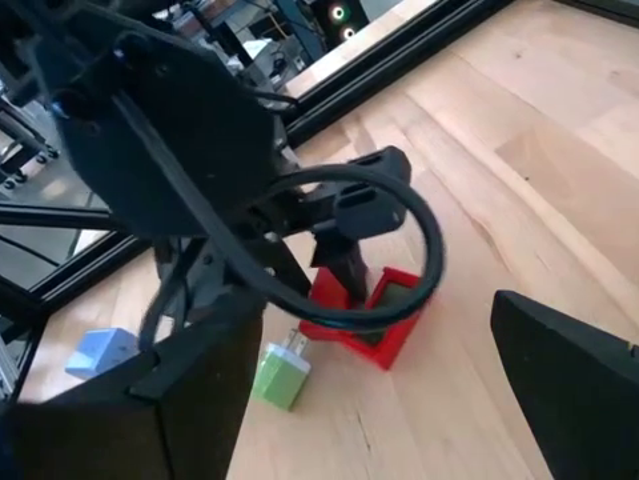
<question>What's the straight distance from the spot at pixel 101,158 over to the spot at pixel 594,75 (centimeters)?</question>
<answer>~34.8 centimeters.</answer>
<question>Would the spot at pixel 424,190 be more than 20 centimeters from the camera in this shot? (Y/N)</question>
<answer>Y.</answer>
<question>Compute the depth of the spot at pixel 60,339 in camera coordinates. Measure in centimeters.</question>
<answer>~54.0 centimeters.</answer>
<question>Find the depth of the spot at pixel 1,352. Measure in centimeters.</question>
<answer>~53.4 centimeters.</answer>
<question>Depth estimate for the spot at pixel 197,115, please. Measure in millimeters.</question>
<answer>~140 millimeters.</answer>
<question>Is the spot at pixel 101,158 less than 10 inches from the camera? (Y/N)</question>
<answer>Y.</answer>
